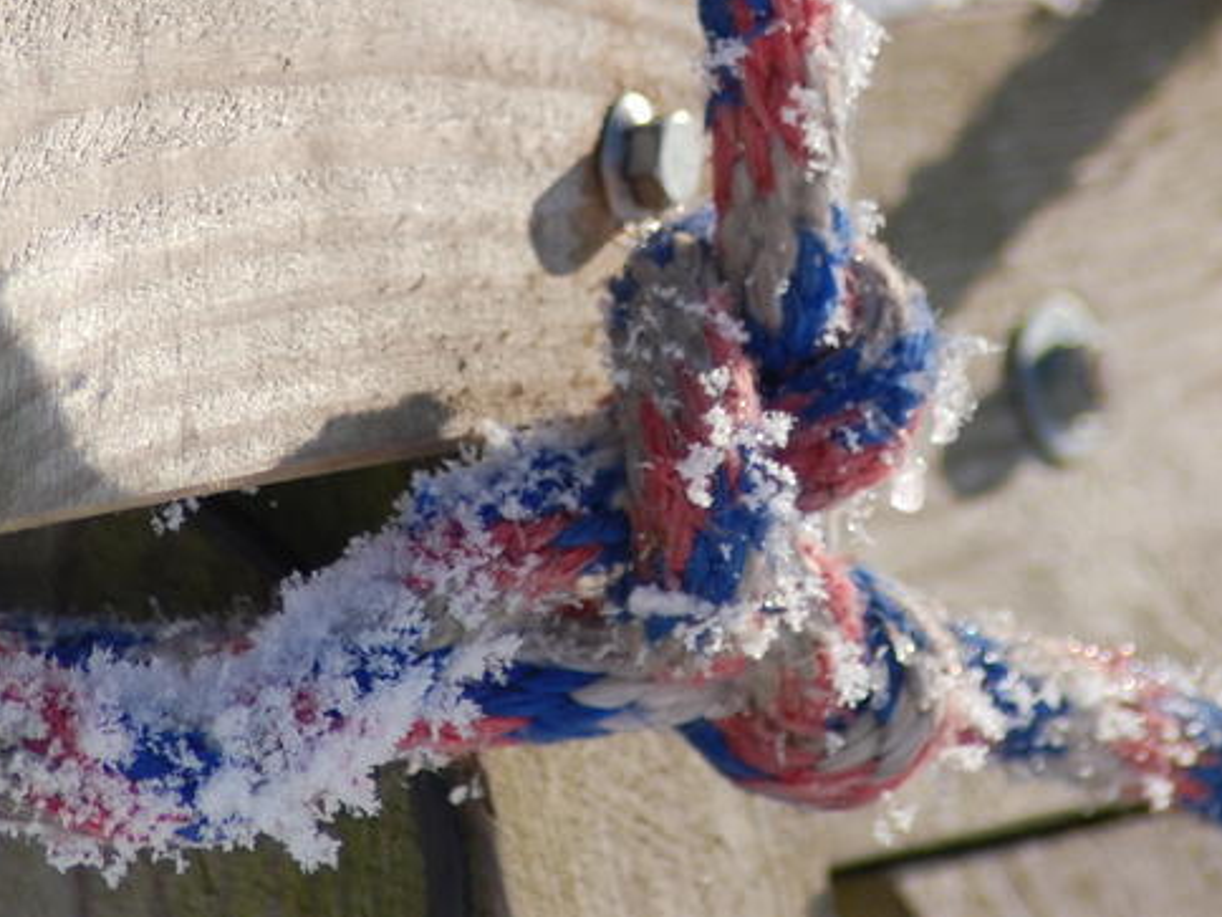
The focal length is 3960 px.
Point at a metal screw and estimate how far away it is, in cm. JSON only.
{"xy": [1059, 380], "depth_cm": 54.8}
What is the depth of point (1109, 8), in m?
0.570
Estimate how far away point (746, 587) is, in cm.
44.4
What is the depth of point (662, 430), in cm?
44.3
